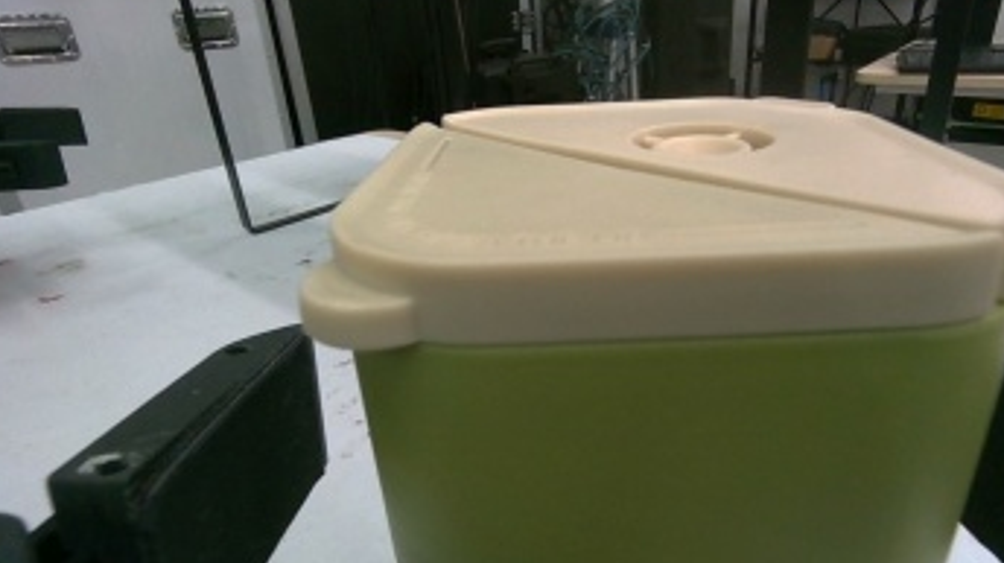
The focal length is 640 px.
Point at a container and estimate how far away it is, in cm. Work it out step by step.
Pixel: (666, 299)
Endpoints: (360, 380), (999, 380)
Apparent span = 999 - 360 = 639 px
Real span: about 4.7 cm
Depth = focal length * real span / apparent span = 640 * 4.7 / 639 = 4.7 cm
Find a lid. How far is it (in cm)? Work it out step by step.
Pixel: (512, 243)
Endpoints: (334, 234), (906, 213)
Apparent span = sqrt((906 - 334)^2 + (234 - 213)^2) = 572 px
Real span: about 4.3 cm
Depth = focal length * real span / apparent span = 640 * 4.3 / 572 = 4.8 cm
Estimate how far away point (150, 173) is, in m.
1.715
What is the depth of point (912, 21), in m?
2.335
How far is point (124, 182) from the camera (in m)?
1.678
